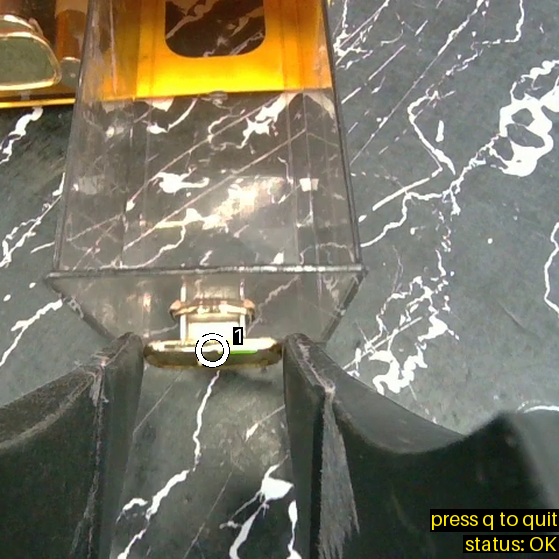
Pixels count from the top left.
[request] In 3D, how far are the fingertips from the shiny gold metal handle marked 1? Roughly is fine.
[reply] 1 cm
